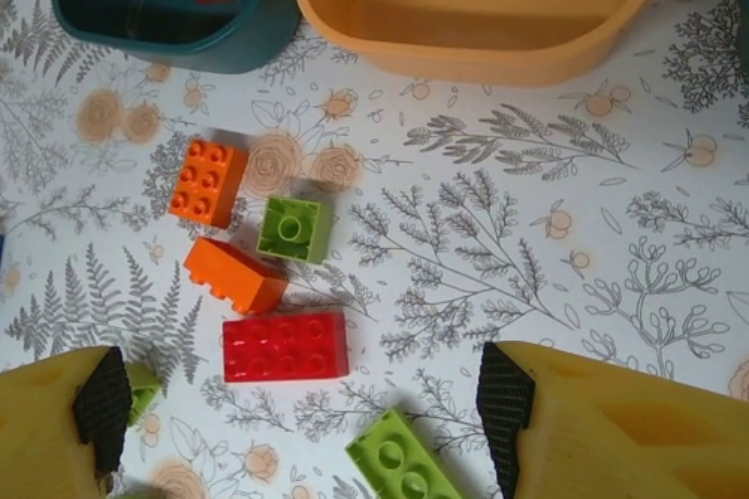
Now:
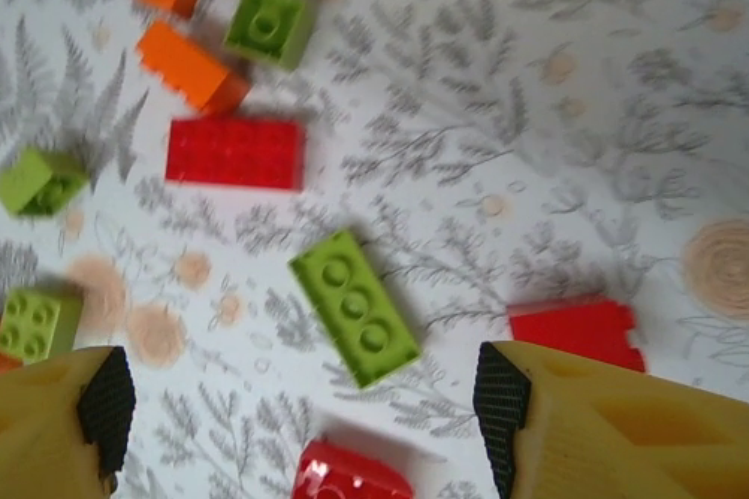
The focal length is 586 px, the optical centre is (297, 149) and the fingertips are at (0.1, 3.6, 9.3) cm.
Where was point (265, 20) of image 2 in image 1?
[290, 222]
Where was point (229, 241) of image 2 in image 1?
[291, 430]
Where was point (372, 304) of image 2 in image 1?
[431, 481]
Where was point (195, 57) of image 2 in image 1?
[235, 265]
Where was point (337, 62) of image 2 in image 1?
[360, 246]
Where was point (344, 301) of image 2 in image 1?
[404, 481]
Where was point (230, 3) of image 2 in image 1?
[260, 209]
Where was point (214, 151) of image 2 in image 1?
[263, 348]
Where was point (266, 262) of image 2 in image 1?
[328, 447]
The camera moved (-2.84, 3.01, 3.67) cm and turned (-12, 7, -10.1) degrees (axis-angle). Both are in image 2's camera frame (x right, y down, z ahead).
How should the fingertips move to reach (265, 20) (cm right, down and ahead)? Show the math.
Match in image 1: (290, 222)
Lens distortion: small
Corrected for the turn = (290, 222) rotated by (12, -7, 10.1) degrees = (216, 91)
Shift in y = 91 - 20 = 71 px
Pixels from centre = 91 - 149 = -58 px
Depth = (focal length * move down - pixels from centre * move ahead) / shift = (586 * 3.01 - (-58) * 3.67) / 71 = (1763.86 - (-212.86)) / 71 = 1976.72 / 71 = 27.8 cm
Right of the camera = (x - centre x) * depth / focal length = (265 - 297) * 27.8 / 586 = -1.5 cm
Down from the camera = (y - centre y) * depth / focal length = (20 - 149) * 27.8 / 586 = -6.1 cm
Offset = (right, down, depth) - fingertips = (-1.5, -6.1, 27.8) - (0.1, 3.6, 9.3) = (-1.6, -9.7, 18.5) cm
Between the fingers? no
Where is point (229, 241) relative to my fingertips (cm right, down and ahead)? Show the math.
Match in image 1: (291, 430)
Lens distortion: small
Corrected for the turn = (291, 430) rotated by (12, -7, 10.1) degrees = (186, 283)
Shift in x = 186 - 229 = -43 px
Pixels from centre = 186 - 297 = -111 px
Depth = (focal length * move right - pixels from centre * move ahead) / shift = (586 * (-2.84) - (-111) * 3.67) / (-43) = (-1664.24 - (-407.37)) / (-43) = -1256.87 / (-43) = 29.2 cm
Right of the camera = (x - centre x) * depth / focal length = (229 - 297) * 29.2 / 586 = -3.4 cm
Down from the camera = (y - centre y) * depth / focal length = (241 - 149) * 29.2 / 586 = 4.6 cm
Offset = (right, down, depth) - fingertips = (-3.4, 4.6, 29.2) - (0.1, 3.6, 9.3) = (-3.5, 1.0, 19.9) cm
Between the fingers? no
